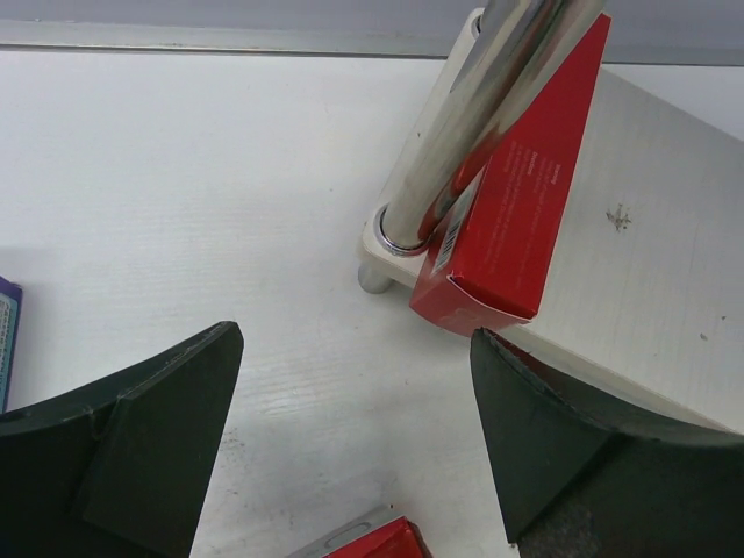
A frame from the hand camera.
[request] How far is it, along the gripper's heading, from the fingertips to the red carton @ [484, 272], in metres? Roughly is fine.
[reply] 0.04 metres.
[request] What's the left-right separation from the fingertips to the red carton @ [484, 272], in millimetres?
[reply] 49 millimetres right.
